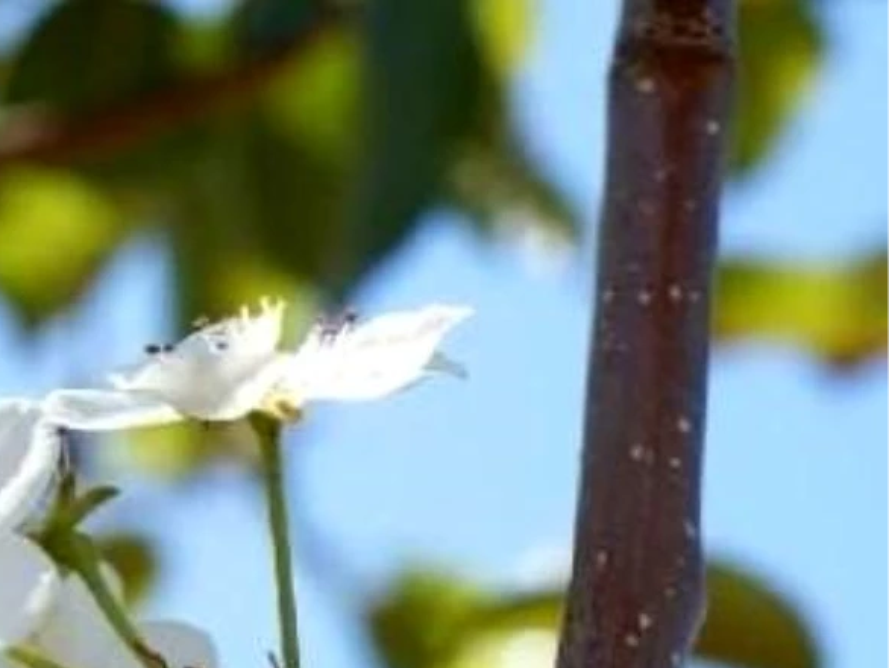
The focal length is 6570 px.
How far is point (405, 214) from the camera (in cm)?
86.8
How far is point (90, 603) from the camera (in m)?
0.516
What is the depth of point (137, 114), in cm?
97.2
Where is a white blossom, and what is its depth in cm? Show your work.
Position in the image: (261, 371)
Opposite edges: (46, 407), (469, 311)
Apparent size = sqrt((469 - 46)**2 + (407 - 311)**2) = 434 px
Physical size ~ 3.3 cm
Depth = focal length * physical size / apparent size = 6570 * 3.3 / 434 = 50.0 cm
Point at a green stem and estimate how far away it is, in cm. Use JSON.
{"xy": [282, 592], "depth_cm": 49.0}
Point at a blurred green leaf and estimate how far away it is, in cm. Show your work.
Position in the image: (524, 629)
Opposite edges: (370, 636), (810, 633)
Apparent size = sqrt((810 - 370)**2 + (636 - 633)**2) = 440 px
Physical size ~ 5.9 cm
Depth = focal length * physical size / apparent size = 6570 * 5.9 / 440 = 88.1 cm
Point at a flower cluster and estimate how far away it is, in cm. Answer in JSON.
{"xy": [15, 609], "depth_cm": 49.1}
